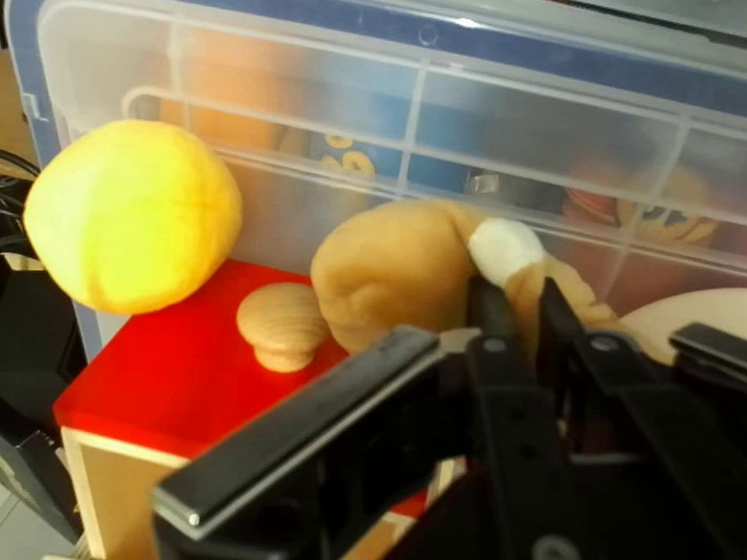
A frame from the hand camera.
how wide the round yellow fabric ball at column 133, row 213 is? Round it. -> It measures about 6 centimetres.
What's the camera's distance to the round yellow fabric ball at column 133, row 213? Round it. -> It's about 19 centimetres away.
